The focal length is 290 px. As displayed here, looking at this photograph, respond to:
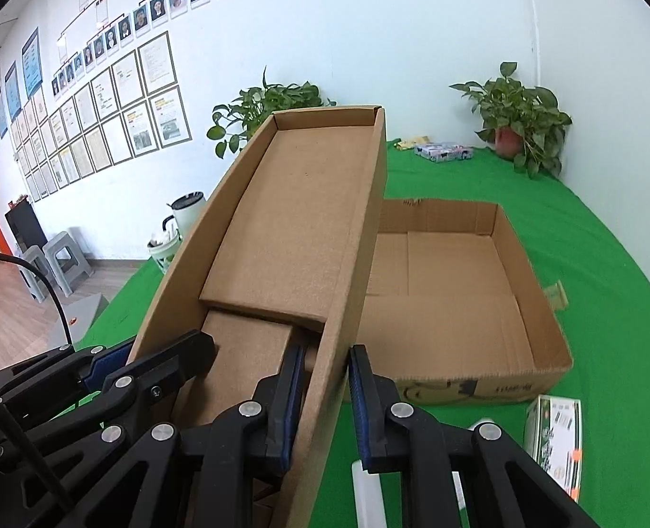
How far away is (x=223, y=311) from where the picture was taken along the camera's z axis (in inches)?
5.56

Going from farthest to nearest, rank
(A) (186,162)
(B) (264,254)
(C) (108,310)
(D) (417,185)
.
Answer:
(A) (186,162) > (D) (417,185) > (C) (108,310) > (B) (264,254)

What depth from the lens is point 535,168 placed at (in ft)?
2.436

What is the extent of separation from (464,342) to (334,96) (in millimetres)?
1133

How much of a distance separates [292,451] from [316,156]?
0.532 ft

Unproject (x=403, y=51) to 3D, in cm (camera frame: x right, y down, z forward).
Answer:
(31.2, -85.7, 90.4)

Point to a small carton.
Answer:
[443,152]

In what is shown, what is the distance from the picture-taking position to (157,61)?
1107 mm

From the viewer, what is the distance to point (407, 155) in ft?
3.189

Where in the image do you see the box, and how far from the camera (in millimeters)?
(469, 279), 413 millimeters

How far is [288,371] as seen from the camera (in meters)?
0.094

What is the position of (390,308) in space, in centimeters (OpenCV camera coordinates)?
(9.1, 6.2, 39.5)

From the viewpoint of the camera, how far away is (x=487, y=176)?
2.562 feet

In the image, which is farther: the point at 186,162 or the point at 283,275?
the point at 186,162

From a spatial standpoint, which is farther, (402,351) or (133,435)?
(402,351)

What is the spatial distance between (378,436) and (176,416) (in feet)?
0.339

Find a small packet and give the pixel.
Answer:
(557,441)

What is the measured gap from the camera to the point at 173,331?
122 mm

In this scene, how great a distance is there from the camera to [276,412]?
0.074 metres

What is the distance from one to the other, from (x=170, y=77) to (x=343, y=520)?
1795 mm
